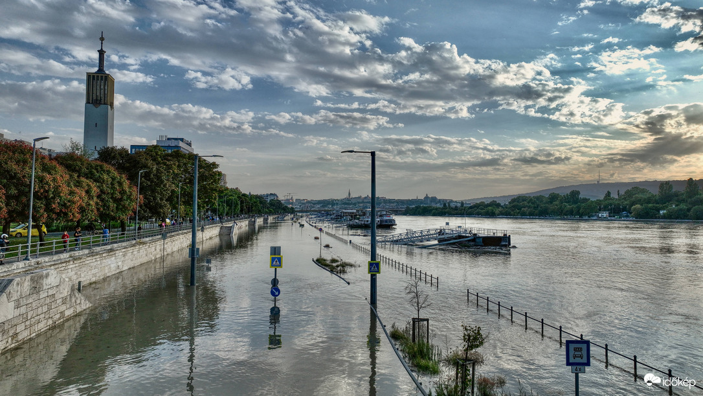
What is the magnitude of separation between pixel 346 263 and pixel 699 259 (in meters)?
55.7

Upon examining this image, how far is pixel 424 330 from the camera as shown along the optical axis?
789 inches

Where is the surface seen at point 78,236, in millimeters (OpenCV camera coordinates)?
(-22285, 3119, 32094)

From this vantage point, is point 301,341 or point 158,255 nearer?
point 301,341

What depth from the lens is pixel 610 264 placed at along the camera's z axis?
54.5 m

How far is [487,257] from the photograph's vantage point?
2477 inches

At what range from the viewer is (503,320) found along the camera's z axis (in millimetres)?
24078

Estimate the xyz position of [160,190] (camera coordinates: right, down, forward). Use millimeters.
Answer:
(-27124, -1013, 55906)

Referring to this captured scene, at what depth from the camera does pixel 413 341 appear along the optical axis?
56.3 feet

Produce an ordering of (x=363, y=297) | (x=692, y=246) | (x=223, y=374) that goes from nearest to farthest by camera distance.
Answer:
(x=223, y=374), (x=363, y=297), (x=692, y=246)

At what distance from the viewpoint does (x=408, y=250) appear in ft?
239

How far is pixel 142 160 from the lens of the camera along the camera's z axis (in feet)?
179

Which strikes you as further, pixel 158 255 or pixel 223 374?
pixel 158 255

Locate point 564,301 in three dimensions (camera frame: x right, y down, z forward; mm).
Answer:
(16887, 8149, 31109)

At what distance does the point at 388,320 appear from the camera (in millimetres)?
22375

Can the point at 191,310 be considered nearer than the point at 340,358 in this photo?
No

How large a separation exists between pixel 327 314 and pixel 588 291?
26100mm

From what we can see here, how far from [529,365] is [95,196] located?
38.3 m

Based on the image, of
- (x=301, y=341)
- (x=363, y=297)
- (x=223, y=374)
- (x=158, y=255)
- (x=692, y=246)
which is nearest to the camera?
(x=223, y=374)

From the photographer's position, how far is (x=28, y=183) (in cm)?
2753

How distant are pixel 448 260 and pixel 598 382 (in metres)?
42.1

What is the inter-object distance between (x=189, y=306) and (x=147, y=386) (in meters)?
12.0

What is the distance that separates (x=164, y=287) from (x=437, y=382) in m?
24.5
